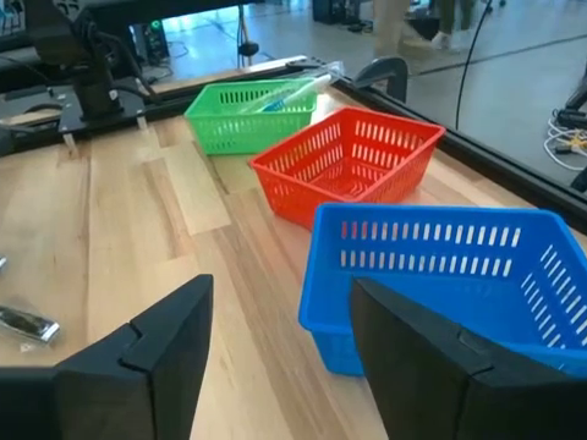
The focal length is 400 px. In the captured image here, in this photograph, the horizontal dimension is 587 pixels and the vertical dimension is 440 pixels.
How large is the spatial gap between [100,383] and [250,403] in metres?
0.209

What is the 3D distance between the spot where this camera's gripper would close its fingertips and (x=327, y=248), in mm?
177

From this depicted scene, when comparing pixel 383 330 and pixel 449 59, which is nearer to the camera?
pixel 383 330

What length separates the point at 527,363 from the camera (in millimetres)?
65

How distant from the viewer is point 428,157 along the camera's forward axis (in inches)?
15.19

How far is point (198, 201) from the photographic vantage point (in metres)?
0.408

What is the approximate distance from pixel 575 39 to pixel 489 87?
1.289 meters

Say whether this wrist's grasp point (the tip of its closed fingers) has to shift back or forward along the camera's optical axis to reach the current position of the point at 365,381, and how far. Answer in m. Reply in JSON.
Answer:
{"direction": "forward", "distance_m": 0.131}

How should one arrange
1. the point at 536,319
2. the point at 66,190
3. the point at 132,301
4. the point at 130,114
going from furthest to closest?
1. the point at 130,114
2. the point at 66,190
3. the point at 132,301
4. the point at 536,319

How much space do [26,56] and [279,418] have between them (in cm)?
87.9

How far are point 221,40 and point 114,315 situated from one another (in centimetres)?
425.6

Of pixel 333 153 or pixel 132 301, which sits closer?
pixel 132 301

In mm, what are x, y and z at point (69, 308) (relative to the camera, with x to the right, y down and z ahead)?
(-176, 70, 294)

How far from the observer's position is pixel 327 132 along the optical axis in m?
0.426

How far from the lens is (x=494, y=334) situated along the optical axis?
26.1cm

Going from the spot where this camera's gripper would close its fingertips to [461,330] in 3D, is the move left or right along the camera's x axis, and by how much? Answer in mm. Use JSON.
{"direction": "right", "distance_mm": 32}

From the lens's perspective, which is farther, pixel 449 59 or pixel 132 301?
pixel 449 59

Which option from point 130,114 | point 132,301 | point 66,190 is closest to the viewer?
point 132,301

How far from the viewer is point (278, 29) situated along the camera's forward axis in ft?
14.758

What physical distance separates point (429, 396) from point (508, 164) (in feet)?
1.253

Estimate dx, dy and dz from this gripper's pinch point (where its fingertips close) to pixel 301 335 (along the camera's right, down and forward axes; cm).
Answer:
(0.6, 5.9, 15.9)

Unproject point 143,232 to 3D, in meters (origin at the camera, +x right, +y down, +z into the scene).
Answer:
(-0.144, 0.012, 0.367)

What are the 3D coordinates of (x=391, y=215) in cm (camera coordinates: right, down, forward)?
(6.6, -0.3, 27.8)

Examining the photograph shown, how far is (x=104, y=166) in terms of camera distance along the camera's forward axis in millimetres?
482

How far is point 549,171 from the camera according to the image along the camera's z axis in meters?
1.954

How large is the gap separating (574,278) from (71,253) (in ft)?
1.239

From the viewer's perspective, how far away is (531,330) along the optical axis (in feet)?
0.854
